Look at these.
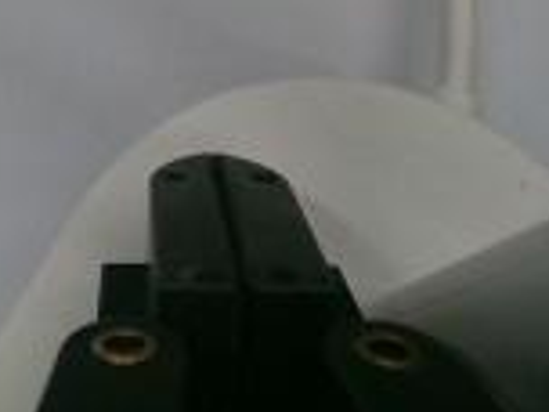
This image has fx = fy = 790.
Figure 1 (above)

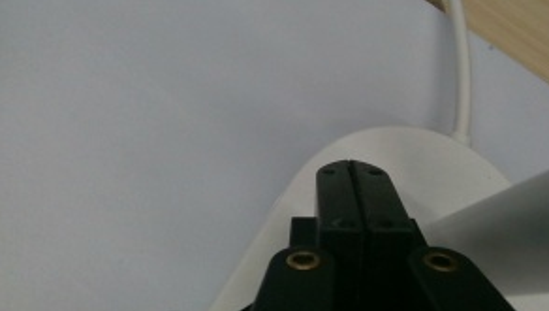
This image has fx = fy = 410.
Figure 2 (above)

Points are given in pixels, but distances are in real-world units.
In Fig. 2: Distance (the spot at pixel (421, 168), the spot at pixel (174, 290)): 101 millimetres
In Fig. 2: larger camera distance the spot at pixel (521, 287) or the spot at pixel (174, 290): the spot at pixel (174, 290)
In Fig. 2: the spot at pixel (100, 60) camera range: 180 millimetres
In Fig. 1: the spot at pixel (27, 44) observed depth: 156 millimetres
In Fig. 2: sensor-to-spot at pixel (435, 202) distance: 142 millimetres
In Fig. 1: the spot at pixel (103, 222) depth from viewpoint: 115 millimetres
